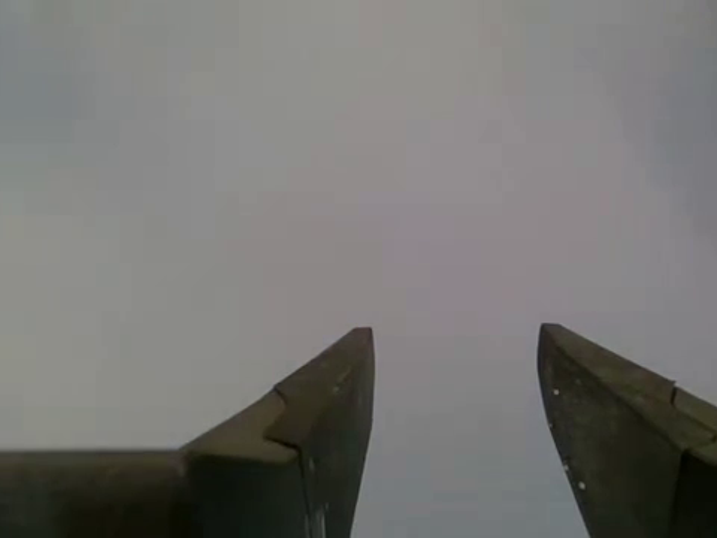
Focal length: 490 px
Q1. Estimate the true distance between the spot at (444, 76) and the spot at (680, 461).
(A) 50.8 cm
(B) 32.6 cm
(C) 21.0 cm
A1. C

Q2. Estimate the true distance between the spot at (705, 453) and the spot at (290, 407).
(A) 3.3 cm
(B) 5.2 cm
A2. B

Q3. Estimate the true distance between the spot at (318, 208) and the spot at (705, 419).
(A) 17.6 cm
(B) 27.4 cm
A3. A

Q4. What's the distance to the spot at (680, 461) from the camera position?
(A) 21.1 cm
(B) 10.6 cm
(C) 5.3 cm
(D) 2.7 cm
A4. C

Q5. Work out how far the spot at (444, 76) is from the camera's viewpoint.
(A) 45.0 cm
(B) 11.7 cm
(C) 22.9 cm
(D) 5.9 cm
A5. C

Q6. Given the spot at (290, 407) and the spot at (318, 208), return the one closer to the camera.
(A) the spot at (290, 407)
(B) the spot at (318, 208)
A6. A

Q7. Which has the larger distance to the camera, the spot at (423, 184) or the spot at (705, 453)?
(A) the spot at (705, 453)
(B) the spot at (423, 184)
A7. B

